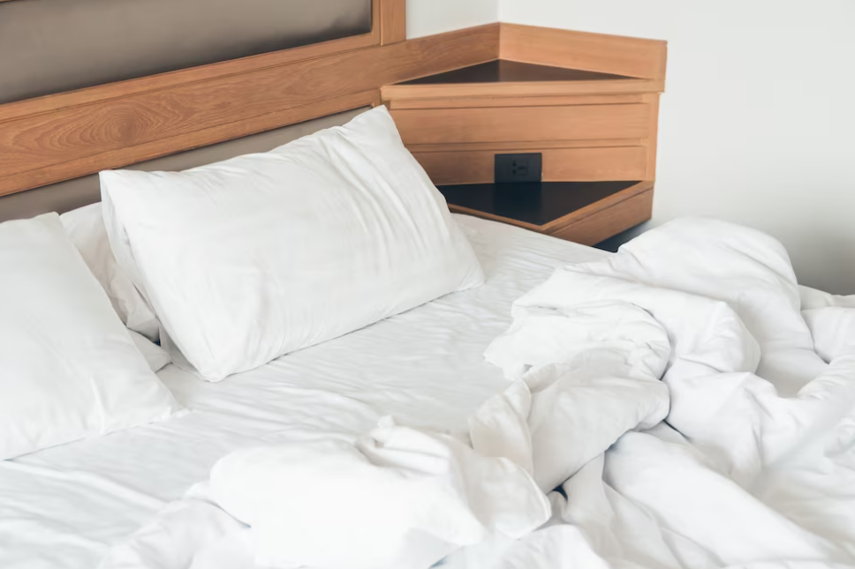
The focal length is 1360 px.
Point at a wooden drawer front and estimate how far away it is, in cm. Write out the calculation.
Pixel: (523, 123)
Endpoints: (397, 126), (648, 121)
Size in the image = √((648 − 397)² + (126 − 121)²) = 251 px
Real size ≈ 54.1 cm
Distance = focal length × real size ÷ size in the image = 1360 × 54.1 ÷ 251 = 293.1 cm
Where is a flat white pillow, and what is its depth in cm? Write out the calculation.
Pixel: (286, 244)
Endpoints: (122, 265), (456, 223)
Size in the image = √((456 − 122)² + (265 − 223)²) = 337 px
Real size ≈ 55.3 cm
Distance = focal length × real size ÷ size in the image = 1360 × 55.3 ÷ 337 = 223.2 cm
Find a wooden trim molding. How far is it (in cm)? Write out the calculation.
Pixel: (584, 50)
Endpoints: (501, 40), (665, 61)
Size in the image = √((665 − 501)² + (61 − 40)²) = 165 px
Real size ≈ 36.4 cm
Distance = focal length × real size ÷ size in the image = 1360 × 36.4 ÷ 165 = 300.0 cm
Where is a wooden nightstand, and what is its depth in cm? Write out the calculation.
Pixel: (548, 126)
Endpoints: (392, 113), (654, 168)
Size in the image = √((654 − 392)² + (168 − 113)²) = 268 px
Real size ≈ 57.7 cm
Distance = focal length × real size ÷ size in the image = 1360 × 57.7 ÷ 268 = 292.8 cm
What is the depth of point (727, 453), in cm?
190.4
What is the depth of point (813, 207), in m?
2.750
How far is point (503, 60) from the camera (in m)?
3.128
